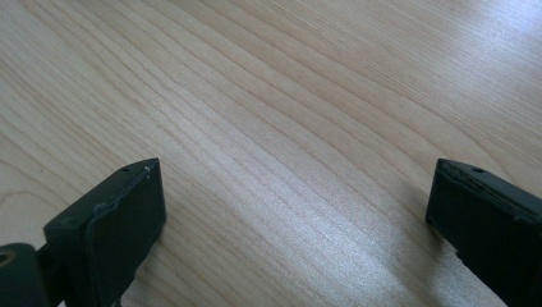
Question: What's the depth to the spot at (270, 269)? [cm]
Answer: approx. 9.1 cm

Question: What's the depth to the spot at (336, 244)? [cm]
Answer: approx. 9.4 cm

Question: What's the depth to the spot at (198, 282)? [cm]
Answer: approx. 8.9 cm

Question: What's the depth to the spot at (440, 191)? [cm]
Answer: approx. 7.9 cm

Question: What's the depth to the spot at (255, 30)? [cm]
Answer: approx. 14.1 cm

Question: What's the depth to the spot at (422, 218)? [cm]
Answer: approx. 9.8 cm

